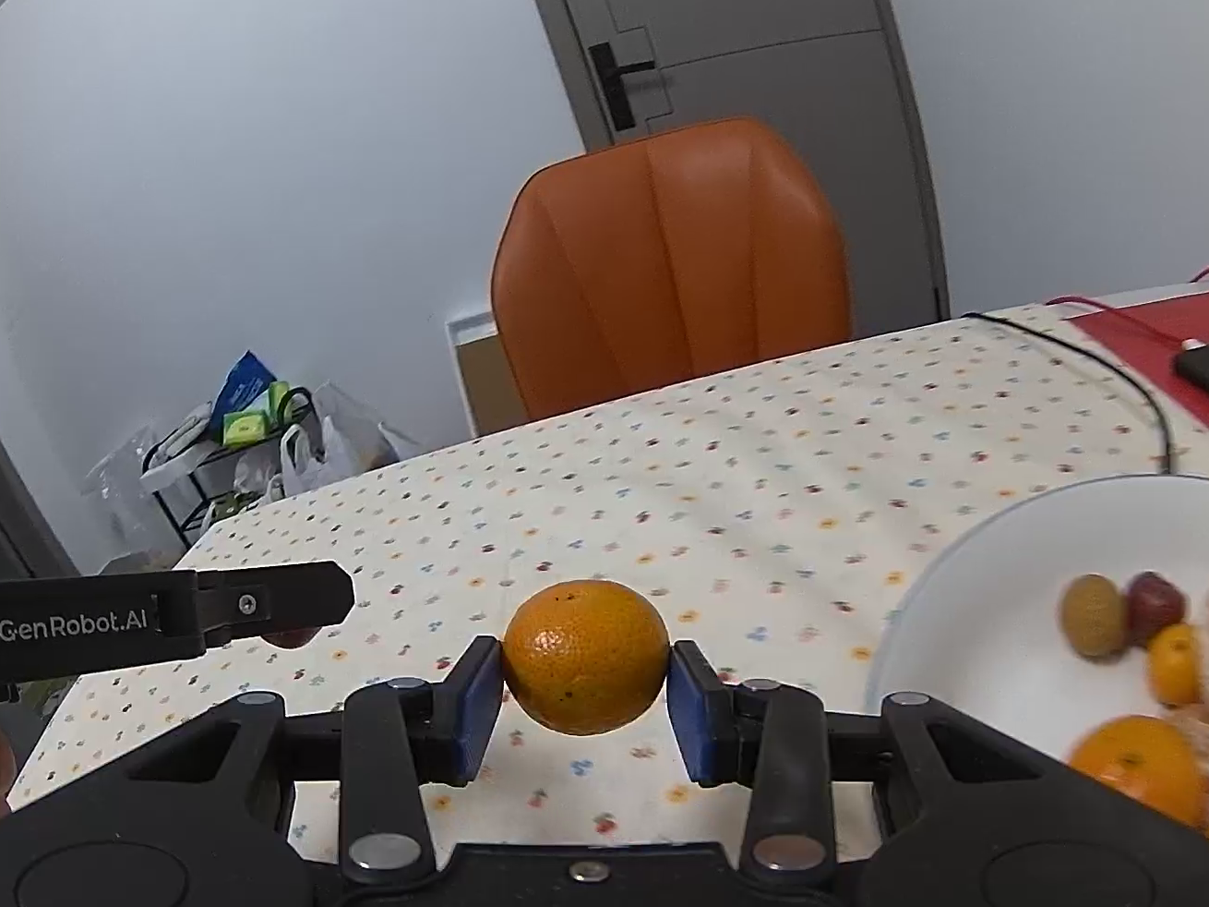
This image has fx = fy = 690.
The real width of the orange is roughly 3.2 centimetres.
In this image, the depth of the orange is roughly 12.6 centimetres.
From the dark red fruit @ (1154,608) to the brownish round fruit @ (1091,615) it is 2.4 centimetres.
